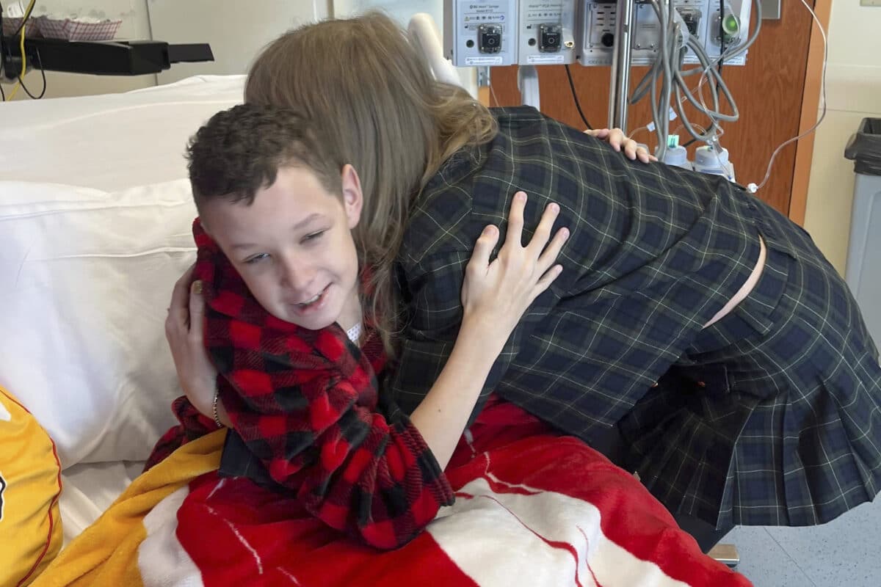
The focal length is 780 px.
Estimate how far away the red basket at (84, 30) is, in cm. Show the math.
Edge pixels: (35, 24), (119, 27)
Real size: about 28.6 cm
Size in pixels = sqrt((119 - 35)^2 + (27 - 24)^2) = 84 px
Distance from the camera = focal length * real size / size in pixels = 780 * 28.6 / 84 = 265.6 cm
